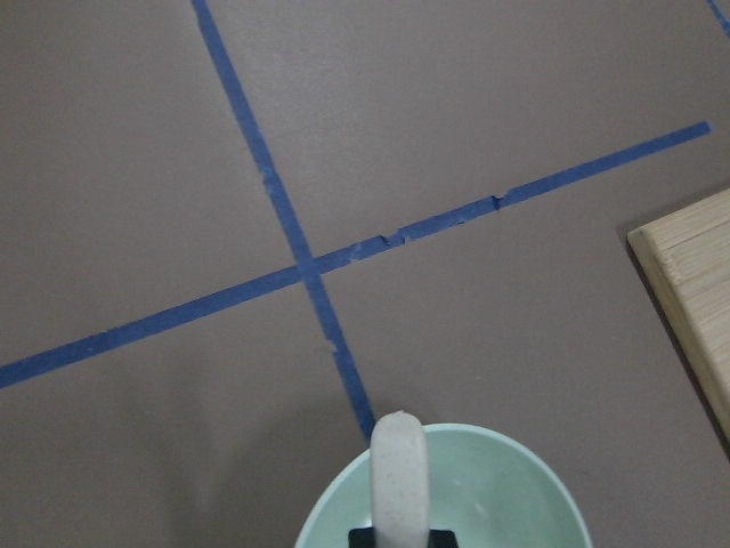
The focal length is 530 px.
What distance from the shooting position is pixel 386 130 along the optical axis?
0.326 meters

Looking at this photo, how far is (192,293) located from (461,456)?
15.8 centimetres

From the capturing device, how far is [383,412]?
0.283m

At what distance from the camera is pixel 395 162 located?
322 millimetres

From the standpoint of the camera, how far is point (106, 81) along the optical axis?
0.965 ft

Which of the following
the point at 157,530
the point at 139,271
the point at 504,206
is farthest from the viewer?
the point at 504,206

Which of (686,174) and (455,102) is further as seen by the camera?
(686,174)

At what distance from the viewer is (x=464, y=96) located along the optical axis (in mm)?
346

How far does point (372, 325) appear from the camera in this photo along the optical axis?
0.294 metres

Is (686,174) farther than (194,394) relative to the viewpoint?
Yes

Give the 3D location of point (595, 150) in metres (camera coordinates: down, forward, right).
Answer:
(-0.086, 0.360, 0.156)

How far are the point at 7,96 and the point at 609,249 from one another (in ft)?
1.187

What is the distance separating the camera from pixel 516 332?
0.313 m

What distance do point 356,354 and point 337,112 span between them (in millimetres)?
146

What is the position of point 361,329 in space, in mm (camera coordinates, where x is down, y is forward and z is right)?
(29, 292, -2)

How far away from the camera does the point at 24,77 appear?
11.21 inches

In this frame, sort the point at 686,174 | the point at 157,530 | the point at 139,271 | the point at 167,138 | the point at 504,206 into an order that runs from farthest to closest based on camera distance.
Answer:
the point at 686,174 → the point at 504,206 → the point at 167,138 → the point at 139,271 → the point at 157,530

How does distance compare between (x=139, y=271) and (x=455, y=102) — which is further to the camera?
(x=455, y=102)

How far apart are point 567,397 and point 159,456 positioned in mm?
224

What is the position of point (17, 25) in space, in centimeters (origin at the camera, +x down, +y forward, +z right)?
(-13.9, 29.1, -19.3)

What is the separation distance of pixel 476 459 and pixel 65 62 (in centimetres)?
30.3

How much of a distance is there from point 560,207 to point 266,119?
192 mm

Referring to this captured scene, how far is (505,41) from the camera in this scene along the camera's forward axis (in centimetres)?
36.5
